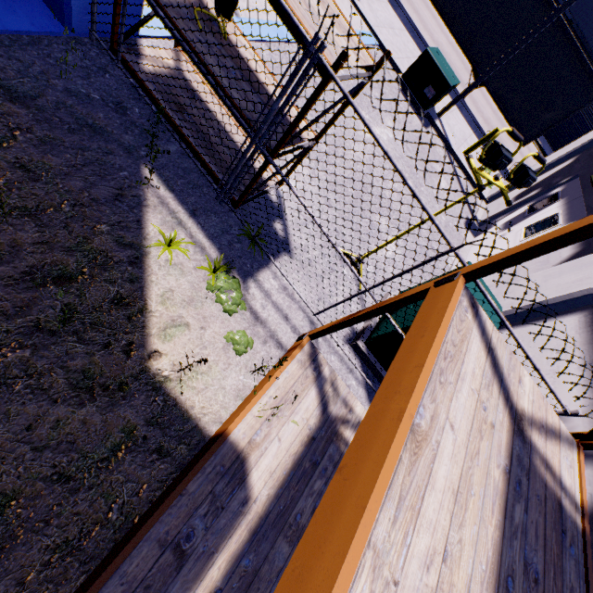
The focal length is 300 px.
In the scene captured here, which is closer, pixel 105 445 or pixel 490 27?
pixel 105 445

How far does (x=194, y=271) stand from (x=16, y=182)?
177cm

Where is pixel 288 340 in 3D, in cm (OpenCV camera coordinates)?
(-10, 58, 392)

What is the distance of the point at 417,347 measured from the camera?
1.83 meters

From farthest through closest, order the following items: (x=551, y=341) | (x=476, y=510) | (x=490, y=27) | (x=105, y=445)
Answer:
(x=490, y=27)
(x=551, y=341)
(x=105, y=445)
(x=476, y=510)

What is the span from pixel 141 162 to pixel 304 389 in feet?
11.1

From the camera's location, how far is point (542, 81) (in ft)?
38.5

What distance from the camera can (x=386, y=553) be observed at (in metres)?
1.13

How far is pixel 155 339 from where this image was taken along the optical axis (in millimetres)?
3008

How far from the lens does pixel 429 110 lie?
1027 centimetres

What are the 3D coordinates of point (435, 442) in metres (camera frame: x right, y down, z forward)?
(0.70, 0.74, 1.50)

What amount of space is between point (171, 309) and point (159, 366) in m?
0.62

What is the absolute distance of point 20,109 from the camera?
302 cm

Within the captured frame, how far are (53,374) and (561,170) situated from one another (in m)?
12.3

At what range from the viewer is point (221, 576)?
2480 millimetres

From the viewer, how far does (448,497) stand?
56.0 inches

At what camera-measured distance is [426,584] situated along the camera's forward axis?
118 centimetres

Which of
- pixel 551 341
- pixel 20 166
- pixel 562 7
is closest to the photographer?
pixel 20 166

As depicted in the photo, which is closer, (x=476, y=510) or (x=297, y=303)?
(x=476, y=510)

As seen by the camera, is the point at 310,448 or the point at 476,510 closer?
the point at 476,510

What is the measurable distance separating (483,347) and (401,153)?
749 centimetres

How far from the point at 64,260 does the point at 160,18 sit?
281cm

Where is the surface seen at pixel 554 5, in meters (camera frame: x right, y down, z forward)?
(9.23, -10.43, 10.61)
